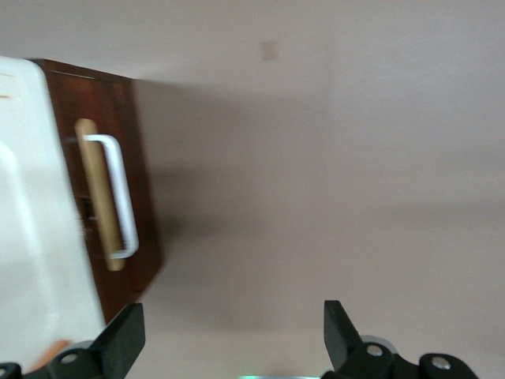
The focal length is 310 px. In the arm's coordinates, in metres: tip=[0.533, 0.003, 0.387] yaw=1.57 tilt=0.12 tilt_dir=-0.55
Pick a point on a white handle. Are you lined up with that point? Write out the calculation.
White handle: at (111, 145)
Spot straight below the gripper: (260, 165)
Error right in the picture: about -0.182 m
Error up in the picture: about 0.052 m
Picture right, in the arm's axes = (cos(yaw), sin(yaw)) = (cos(1.57), sin(1.57)) = (0.001, 1.000)
Picture up, in the arm's axes = (-sin(yaw), cos(yaw)) = (-1.000, 0.001)
Move = error right * picture right + error up * picture up = -0.182 * (0.001, 1.000) + 0.052 * (-1.000, 0.001) = (-0.052, -0.182) m
New position = tip + move = (0.533, 0.003) + (-0.052, -0.182) = (0.481, -0.179) m
Length of the move = sqrt((-0.052)^2 + (-0.182)^2) = 0.189 m
Lined up (within 0.02 m)? 0.189 >= 0.02, so no
